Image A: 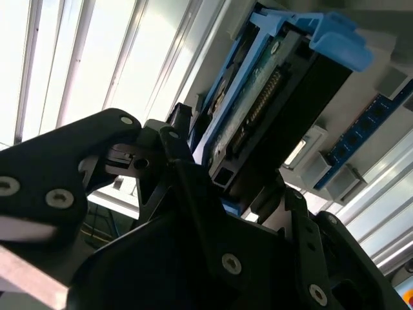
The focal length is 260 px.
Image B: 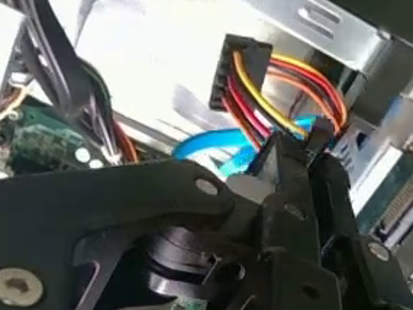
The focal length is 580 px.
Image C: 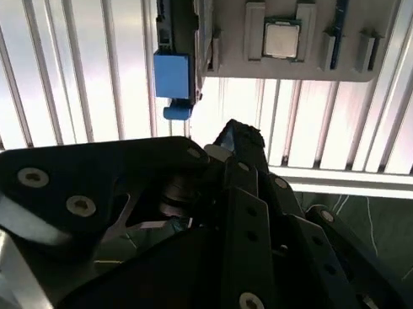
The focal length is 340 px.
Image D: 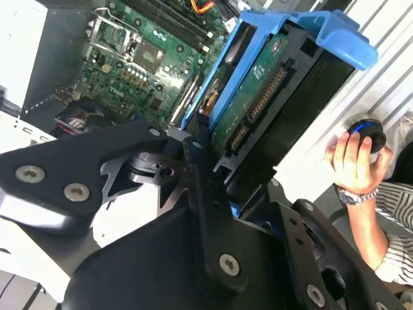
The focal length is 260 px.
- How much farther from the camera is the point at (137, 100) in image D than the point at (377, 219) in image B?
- 26.5 cm.
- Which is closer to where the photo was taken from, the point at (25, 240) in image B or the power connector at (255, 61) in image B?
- The point at (25, 240) in image B.
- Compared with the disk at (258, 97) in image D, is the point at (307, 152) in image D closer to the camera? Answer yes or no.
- No.
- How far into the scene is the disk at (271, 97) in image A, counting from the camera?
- 8.9 cm.
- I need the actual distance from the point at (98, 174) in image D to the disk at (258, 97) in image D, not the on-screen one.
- 7.1 cm.
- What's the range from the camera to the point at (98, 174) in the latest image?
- 7.6 cm.
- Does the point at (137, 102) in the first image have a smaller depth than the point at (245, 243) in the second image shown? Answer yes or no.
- No.
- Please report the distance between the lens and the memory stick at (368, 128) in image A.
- 22.8 cm.
